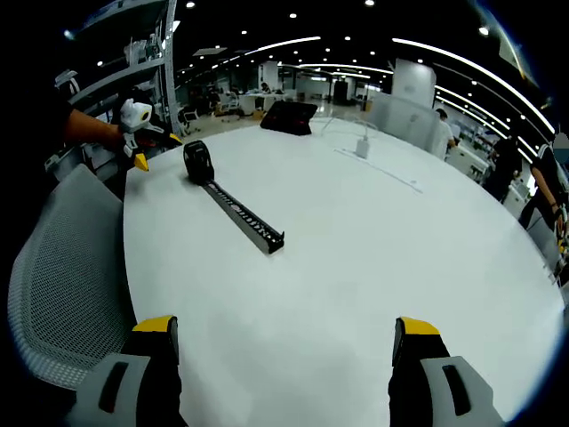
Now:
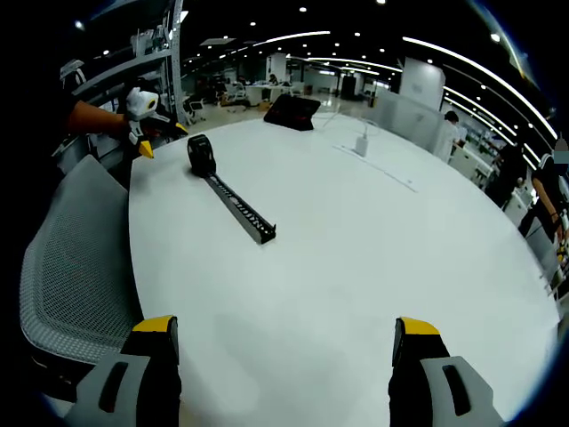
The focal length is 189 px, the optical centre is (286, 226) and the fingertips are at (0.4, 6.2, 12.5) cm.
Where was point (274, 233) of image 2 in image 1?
[282, 241]
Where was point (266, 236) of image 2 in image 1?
[273, 244]
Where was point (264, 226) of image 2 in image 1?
[271, 234]
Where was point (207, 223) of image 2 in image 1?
[207, 233]
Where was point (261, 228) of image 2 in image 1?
[268, 236]
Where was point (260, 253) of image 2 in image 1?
[267, 260]
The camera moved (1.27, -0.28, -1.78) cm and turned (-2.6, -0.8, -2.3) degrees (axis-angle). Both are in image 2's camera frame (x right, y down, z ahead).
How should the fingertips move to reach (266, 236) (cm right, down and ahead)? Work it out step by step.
Same point in image 1: (273, 244)
Lens distortion: small
Corrected for the turn = (273, 244) rotated by (2.6, 0.8, 2.3) degrees = (275, 235)
Shift in x = 275 - 266 = 9 px, too small to triangulate
Estimated depth ≈ 24.6 cm
Right of the camera = (x - centre x) × depth / focal length = (266 - 286) × 24.6 / 189 = -2.6 cm
Down from the camera = (y - centre y) × depth / focal length = (236 - 226) × 24.6 / 189 = 1.3 cm
From the fingertips = (right, down, depth) - fingertips = (-2.6, 1.3, 24.6) - (0.4, 6.2, 12.5) = (-3.0, -4.9, 12.1) cm
Between the fingers? no
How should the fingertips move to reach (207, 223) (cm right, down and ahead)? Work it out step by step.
Same point in image 1: (207, 233)
Lens distortion: small
Corrected for the turn = (207, 233) rotated by (2.6, 0.8, 2.3) degrees = (210, 221)
Shift in x = 210 - 207 = 3 px, too small to triangulate
Estimated depth ≈ 27.3 cm
Right of the camera ≈ -12.2 cm
Down from the camera ≈ -0.4 cm
From the fingertips = (right, down, depth) - fingertips = (-12.2, -0.4, 27.3) - (0.4, 6.2, 12.5) = (-12.6, -6.6, 14.8) cm
Between the fingers? no
